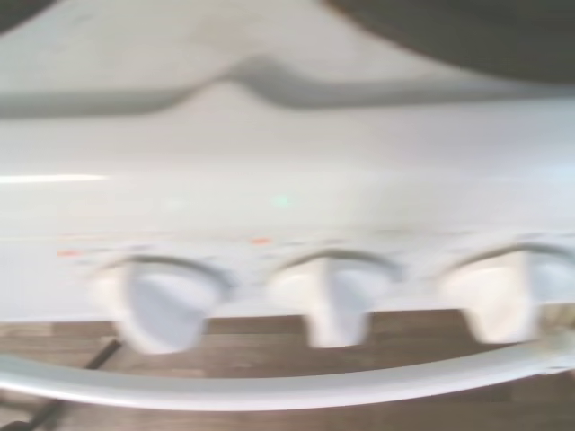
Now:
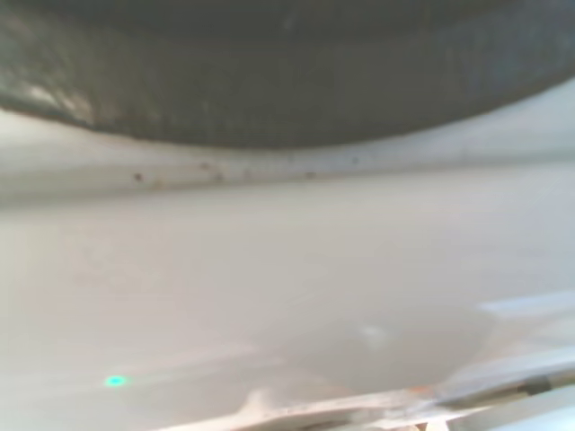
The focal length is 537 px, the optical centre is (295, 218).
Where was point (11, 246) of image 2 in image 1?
[434, 120]
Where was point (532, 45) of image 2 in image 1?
out of view
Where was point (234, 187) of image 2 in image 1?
[528, 100]
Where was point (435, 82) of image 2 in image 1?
out of view
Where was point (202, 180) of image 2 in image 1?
[514, 96]
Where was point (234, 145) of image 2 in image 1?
[529, 81]
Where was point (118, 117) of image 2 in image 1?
[480, 68]
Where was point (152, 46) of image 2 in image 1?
[497, 37]
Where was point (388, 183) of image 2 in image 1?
out of view
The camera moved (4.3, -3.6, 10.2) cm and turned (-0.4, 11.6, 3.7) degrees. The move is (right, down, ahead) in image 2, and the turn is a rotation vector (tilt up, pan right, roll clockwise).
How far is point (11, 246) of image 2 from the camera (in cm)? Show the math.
Match in image 1: (434, 120)
Lens distortion: small
With the camera's turn undone = (434, 120) rotated by (0.4, -11.6, -3.7) degrees = (316, 114)
Parallax in x = 316 - 11 = 305 px
Pixels from centre = 316 - 295 = 21 px
Depth = (focal length * move right - pixels from centre * move ahead) / parallax = (537 * 4.3 - 21 * 10.2) / 305 = (2309.1 - 214.2) / 305 = 2094.9 / 305 = 6.9 cm
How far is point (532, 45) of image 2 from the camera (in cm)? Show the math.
Match in image 1: out of view, so can't triangulate
Depth ~ 8.3 cm
